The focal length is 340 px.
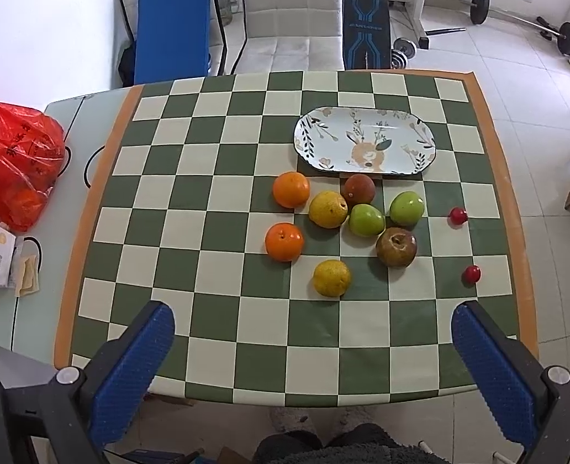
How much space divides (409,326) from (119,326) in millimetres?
478

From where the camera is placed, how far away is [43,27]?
66.4 cm

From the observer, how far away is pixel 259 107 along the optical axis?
67.8 centimetres

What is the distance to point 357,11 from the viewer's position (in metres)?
1.62

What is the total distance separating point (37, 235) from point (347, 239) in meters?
0.65

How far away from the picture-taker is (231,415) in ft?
3.49

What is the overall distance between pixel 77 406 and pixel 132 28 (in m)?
1.48

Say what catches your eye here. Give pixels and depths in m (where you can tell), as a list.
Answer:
- brownish apple (395, 247): 0.488 m
- green-and-cream checked tablecloth (220, 326): 0.511 m
- padded chair (290, 5): 1.090 m
- red plastic bag (8, 155)
- oval flower-patterned plate (309, 138): 0.623 m
- dark red fruit (359, 188): 0.532 m

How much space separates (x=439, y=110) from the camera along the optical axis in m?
0.65

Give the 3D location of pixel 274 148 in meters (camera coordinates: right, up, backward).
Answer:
(-0.022, 0.159, -0.632)

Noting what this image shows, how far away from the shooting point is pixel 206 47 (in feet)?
3.46

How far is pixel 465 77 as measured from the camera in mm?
682

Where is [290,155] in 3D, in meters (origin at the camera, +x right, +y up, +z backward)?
(0.010, 0.143, -0.624)

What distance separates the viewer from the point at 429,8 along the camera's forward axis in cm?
195.3

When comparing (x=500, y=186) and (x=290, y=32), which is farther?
(x=290, y=32)

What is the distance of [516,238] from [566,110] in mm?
1859

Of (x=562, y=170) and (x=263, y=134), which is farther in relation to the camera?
(x=562, y=170)

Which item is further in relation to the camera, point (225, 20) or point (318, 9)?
point (225, 20)
